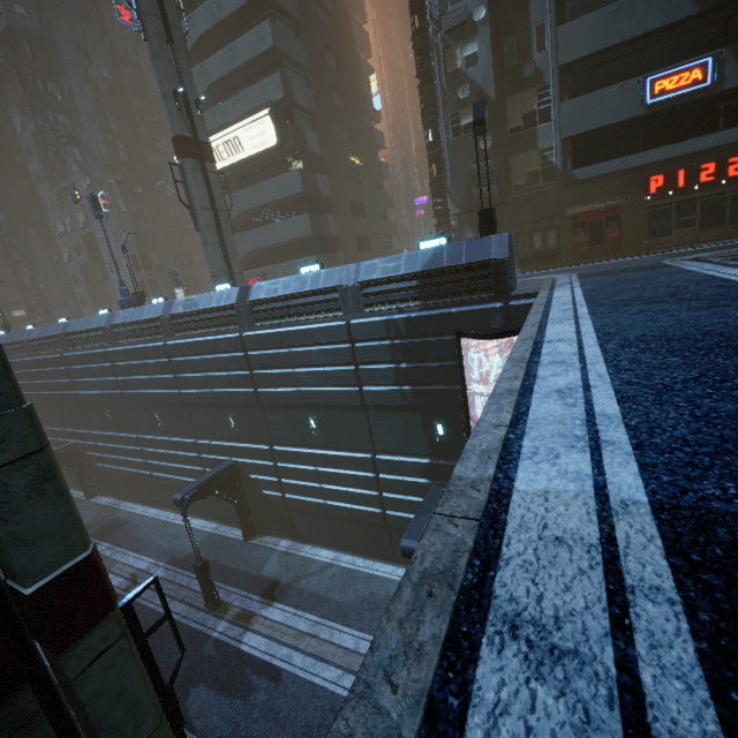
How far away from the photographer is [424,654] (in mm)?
1430

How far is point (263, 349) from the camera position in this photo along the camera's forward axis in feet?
57.6

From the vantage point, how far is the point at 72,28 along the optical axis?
38.2 metres

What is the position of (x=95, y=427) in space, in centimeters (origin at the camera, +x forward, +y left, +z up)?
(2758, 2047, -435)

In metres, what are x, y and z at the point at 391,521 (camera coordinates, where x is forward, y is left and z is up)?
(16.88, -1.03, -6.99)

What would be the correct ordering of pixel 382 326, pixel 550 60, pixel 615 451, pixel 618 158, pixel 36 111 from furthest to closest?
pixel 36 111
pixel 550 60
pixel 618 158
pixel 382 326
pixel 615 451

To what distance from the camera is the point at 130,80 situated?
43312 millimetres

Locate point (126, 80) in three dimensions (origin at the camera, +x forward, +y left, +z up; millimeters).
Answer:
(42719, 28101, 33441)

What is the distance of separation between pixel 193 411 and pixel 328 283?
39.8 feet

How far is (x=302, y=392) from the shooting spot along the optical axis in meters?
17.0

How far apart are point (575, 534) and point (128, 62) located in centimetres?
6220

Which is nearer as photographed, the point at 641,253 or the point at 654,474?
the point at 654,474

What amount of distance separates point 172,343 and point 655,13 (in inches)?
1042

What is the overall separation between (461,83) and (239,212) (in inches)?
732

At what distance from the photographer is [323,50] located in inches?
1169

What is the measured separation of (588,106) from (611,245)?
7.18 metres

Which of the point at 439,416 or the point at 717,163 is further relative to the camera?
the point at 717,163

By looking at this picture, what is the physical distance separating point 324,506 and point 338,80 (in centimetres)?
3419

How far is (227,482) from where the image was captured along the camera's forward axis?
66.2 feet

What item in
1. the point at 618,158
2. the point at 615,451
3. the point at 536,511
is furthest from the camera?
the point at 618,158

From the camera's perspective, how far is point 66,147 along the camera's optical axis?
40875mm

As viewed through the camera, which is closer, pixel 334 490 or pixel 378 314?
pixel 378 314

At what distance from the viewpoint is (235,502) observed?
2083 centimetres
